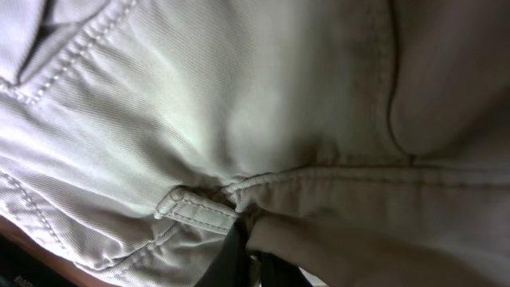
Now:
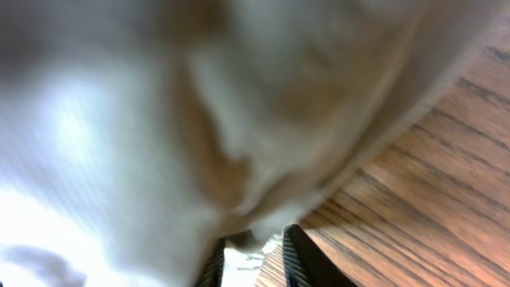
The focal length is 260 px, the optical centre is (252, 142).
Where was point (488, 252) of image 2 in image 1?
out of view
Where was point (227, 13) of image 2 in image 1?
out of view
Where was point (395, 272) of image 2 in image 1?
out of view
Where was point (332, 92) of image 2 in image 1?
out of view
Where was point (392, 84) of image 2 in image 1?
out of view
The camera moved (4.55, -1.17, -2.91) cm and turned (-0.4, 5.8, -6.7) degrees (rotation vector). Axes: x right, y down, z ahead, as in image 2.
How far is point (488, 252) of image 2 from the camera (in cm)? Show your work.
Match in image 1: out of view, so can't triangulate
Depth: about 8.0 cm
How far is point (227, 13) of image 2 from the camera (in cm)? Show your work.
Match in image 1: out of view, so can't triangulate
Depth: about 7.0 cm
